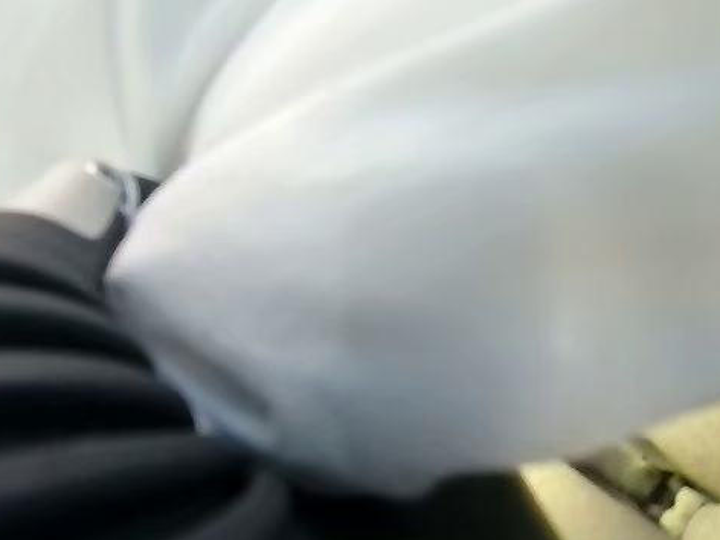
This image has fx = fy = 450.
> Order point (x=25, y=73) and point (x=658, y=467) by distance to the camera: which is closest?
Point (x=25, y=73)
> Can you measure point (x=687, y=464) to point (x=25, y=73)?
56.3 centimetres
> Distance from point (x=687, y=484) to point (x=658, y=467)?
2.3 centimetres
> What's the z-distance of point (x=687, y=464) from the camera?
42.8 centimetres
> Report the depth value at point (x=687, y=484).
42.6 centimetres
